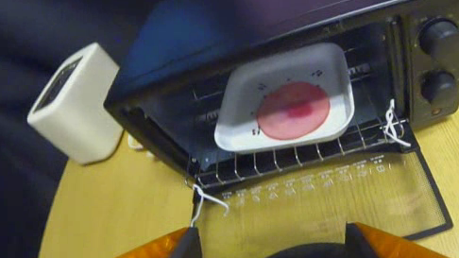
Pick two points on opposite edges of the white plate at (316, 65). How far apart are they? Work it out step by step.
Physical span: about 14.3 cm
Edges: (220, 109), (350, 87)
Apparent span = sqrt((350 - 220)^2 + (109 - 87)^2) = 132 px
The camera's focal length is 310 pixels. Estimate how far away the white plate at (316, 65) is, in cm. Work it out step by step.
Distance from the camera = focal length * physical span / apparent span = 310 * 14.3 / 132 = 33.6 cm
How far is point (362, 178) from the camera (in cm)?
31.1
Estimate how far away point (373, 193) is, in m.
0.294
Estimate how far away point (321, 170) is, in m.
0.337
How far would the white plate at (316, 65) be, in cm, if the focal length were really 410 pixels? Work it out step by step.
Distance from the camera = focal length * physical span / apparent span = 410 * 14.3 / 132 = 44.4 cm
